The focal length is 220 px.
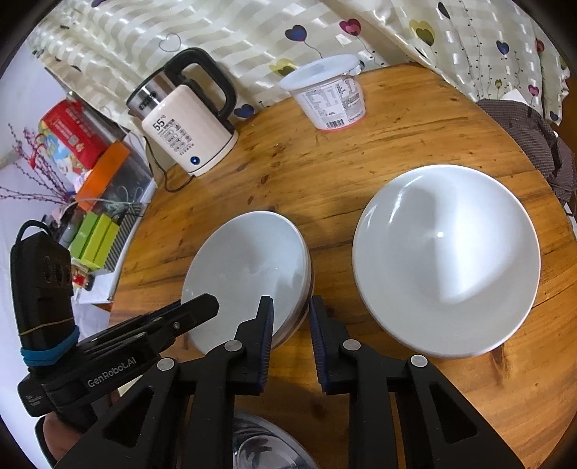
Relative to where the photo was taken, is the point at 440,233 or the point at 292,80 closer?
the point at 440,233

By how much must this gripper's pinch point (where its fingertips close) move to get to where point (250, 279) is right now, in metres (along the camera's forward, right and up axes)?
(0.052, -0.033, 0.008)

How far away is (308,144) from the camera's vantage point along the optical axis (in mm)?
292

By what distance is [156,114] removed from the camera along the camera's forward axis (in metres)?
0.30

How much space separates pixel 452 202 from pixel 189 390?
16.8 cm

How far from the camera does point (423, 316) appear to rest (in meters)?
0.10

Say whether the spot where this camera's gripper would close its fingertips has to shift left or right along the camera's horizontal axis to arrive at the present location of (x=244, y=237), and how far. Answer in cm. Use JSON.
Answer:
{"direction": "left", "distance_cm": 3.7}

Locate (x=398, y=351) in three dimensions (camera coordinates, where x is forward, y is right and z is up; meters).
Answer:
(0.126, 0.076, -0.073)

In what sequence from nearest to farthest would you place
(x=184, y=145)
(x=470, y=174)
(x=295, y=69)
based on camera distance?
(x=470, y=174) < (x=184, y=145) < (x=295, y=69)

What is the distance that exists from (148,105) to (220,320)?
0.41 m

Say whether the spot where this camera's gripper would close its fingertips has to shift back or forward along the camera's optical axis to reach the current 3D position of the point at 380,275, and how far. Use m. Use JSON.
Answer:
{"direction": "back", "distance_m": 0.020}

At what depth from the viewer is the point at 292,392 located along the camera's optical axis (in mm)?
146

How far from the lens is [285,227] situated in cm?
15.2

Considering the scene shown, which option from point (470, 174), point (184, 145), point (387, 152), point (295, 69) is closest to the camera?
point (470, 174)

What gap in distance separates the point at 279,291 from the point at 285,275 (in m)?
0.01

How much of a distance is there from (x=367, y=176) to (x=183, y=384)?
0.23 m

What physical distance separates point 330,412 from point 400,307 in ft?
0.32

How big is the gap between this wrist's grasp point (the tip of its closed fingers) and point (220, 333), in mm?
68

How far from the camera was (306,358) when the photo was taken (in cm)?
15.6

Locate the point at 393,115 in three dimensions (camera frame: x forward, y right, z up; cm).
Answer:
(24.3, 14.6, 17.9)

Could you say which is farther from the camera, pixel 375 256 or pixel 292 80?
pixel 292 80

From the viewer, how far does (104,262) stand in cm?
48.3

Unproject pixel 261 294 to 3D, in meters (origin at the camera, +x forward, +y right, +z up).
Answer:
(0.172, -0.021, -0.039)

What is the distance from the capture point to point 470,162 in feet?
0.51

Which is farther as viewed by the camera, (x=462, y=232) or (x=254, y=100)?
(x=254, y=100)

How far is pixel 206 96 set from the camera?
1.168 ft

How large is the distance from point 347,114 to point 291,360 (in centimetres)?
29.4
